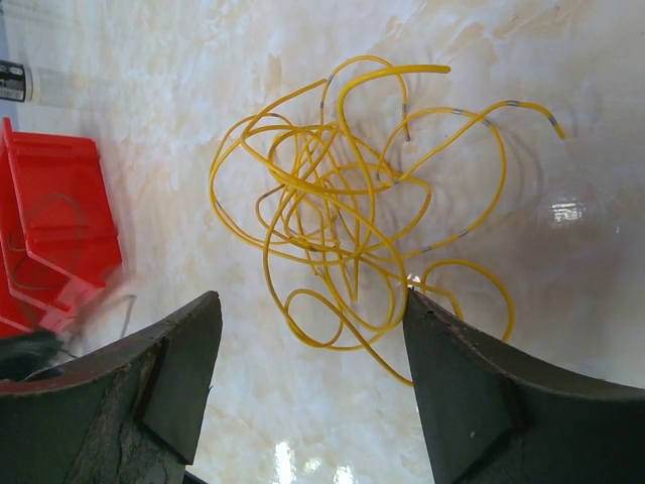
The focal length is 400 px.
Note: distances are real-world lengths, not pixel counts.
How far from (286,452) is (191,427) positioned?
15.0cm

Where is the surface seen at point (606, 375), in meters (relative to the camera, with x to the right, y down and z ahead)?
(0.090, 0.042, 0.124)

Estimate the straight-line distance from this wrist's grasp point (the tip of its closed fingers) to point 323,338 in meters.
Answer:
0.07

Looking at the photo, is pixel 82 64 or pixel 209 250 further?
pixel 82 64

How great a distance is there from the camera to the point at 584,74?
4.78 inches

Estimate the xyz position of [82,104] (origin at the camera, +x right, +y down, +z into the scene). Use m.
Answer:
(-0.275, -0.161, 0.447)

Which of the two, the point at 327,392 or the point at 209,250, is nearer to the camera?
the point at 327,392

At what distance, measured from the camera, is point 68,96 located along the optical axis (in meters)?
0.48

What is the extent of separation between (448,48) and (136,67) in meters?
0.29

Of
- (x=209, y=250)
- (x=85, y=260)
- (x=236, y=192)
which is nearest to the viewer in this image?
(x=236, y=192)

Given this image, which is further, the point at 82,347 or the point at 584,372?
the point at 82,347

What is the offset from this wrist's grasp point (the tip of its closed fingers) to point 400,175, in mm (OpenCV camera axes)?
(37, -50, 21)

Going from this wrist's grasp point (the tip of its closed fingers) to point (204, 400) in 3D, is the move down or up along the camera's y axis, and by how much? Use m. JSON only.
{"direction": "down", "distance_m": 0.029}

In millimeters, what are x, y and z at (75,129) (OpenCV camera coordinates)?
(-299, -140, 472)

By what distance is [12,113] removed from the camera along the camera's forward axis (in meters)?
0.72

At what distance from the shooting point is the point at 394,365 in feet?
0.59

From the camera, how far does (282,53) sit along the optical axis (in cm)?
21.4

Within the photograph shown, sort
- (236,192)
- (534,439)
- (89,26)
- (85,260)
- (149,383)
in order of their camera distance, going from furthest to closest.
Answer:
(89,26) → (85,260) → (236,192) → (149,383) → (534,439)

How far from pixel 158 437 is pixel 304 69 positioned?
0.588 ft

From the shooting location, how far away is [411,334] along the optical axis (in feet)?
0.45

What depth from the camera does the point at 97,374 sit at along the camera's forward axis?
0.235 ft

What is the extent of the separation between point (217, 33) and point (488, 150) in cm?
19.9

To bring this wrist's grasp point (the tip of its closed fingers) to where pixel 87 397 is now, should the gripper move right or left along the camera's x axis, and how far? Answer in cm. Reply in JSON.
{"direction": "left", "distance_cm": 3.3}

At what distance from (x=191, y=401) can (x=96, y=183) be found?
1.182 ft

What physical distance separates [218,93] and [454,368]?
0.23 metres

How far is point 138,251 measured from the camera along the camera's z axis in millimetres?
371

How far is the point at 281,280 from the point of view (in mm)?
231
